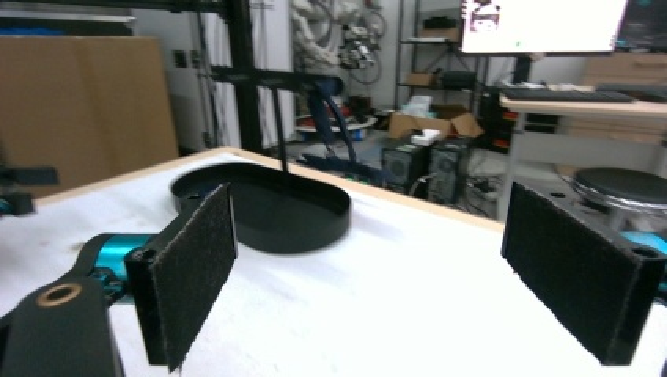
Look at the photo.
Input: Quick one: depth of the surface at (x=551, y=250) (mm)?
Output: 83
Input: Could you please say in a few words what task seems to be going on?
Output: Robot gripper open, perhaps about to pick something up
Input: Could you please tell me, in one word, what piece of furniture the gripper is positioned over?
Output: Table
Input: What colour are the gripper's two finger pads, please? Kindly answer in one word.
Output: Black
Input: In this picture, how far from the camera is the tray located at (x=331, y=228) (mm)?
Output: 404
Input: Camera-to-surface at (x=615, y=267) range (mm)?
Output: 64
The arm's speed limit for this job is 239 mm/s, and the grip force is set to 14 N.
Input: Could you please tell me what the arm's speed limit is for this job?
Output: The arm's speed limit for this job is 239 mm/s.
